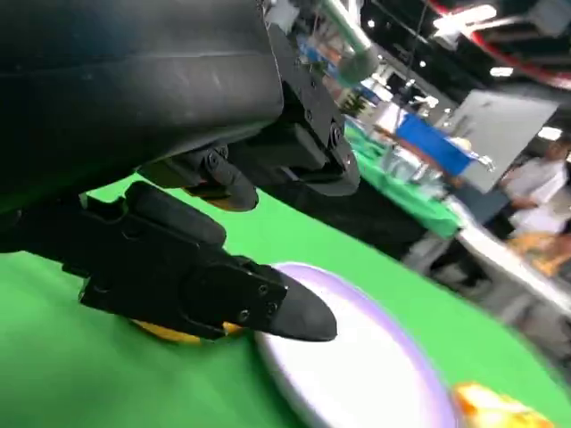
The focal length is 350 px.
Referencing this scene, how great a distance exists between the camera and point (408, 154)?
1.05 metres

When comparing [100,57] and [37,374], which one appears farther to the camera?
[37,374]

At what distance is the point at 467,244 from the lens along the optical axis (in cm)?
107.2

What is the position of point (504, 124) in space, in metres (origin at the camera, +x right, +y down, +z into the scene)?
(0.807, -0.345, 1.313)

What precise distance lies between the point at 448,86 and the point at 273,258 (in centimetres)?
637.3

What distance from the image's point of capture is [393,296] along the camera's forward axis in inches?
19.28

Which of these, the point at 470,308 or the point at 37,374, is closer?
the point at 37,374

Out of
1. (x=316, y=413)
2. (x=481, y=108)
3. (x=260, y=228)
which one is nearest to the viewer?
(x=316, y=413)

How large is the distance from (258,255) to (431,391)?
205mm

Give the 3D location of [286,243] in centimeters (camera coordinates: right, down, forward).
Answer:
(-0.4, 3.6, 43.9)

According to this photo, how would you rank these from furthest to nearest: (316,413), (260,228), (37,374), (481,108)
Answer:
(481,108)
(260,228)
(316,413)
(37,374)

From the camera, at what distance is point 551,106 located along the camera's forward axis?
1163 mm

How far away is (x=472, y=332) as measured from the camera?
552 mm

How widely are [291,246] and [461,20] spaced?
21.198ft

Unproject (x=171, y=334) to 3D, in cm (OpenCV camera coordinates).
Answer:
(-7.2, 7.3, 21.2)

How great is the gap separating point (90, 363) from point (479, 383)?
0.41m

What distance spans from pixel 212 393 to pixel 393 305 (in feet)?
1.04

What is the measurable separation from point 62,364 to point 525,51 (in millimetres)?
6598

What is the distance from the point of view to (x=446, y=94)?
5.79 meters

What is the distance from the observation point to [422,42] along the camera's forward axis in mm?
5678

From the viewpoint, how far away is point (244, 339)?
25.5 centimetres

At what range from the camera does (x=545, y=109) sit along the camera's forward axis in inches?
46.47

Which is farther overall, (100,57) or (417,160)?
(417,160)
